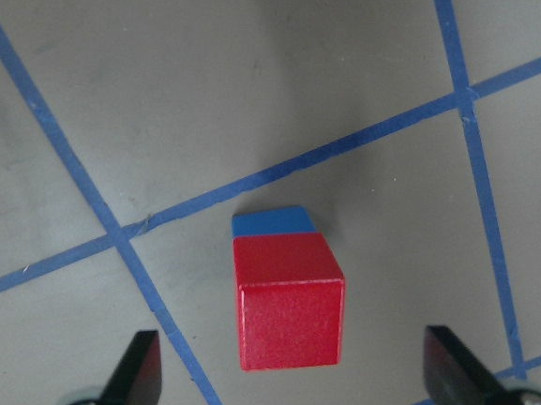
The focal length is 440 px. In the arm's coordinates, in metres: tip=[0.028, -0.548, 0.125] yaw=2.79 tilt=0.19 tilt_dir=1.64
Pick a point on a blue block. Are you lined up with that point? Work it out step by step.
Blue block: at (287, 220)
Spot straight below the gripper: (275, 282)
Offset right in the picture ≈ 0.016 m
Offset up in the picture ≈ 0.000 m
Picture right, in the arm's axes = (cos(yaw), sin(yaw)) = (cos(2.79), sin(2.79)) = (-0.939, 0.344)
Picture up, in the arm's axes = (-sin(yaw), cos(yaw)) = (-0.344, -0.939)
Move = offset right × picture right + offset up × picture up = 0.016 × (-0.939, 0.344) + 0.000 × (-0.344, -0.939) = (-0.015, 0.006) m
Goal = tip + move = (0.028, -0.548) + (-0.015, 0.006) = (0.013, -0.542) m
Distance to move = √((-0.015)² + 0.006²) = 0.016 m
Lined up (within 0.02 m)? 0.016 < 0.02, so yes
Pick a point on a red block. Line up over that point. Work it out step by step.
Red block: at (289, 275)
Spot straight below the gripper: (275, 282)
Offset right in the picture ≈ 0.006 m
Offset up in the picture ≈ 0.002 m
Picture right, in the arm's axes = (cos(yaw), sin(yaw)) = (cos(2.79), sin(2.79)) = (-0.939, 0.344)
Picture up, in the arm's axes = (-sin(yaw), cos(yaw)) = (-0.344, -0.939)
Move = offset right × picture right + offset up × picture up = 0.006 × (-0.939, 0.344) + 0.002 × (-0.344, -0.939) = (-0.006, 0.000) m
Goal = tip + move = (0.028, -0.548) + (-0.006, 0.000) = (0.022, -0.548) m
Distance to move = √((-0.006)² + 0.000²) = 0.006 m
Already lined up (within 0.02 m)? 0.006 < 0.02, so yes
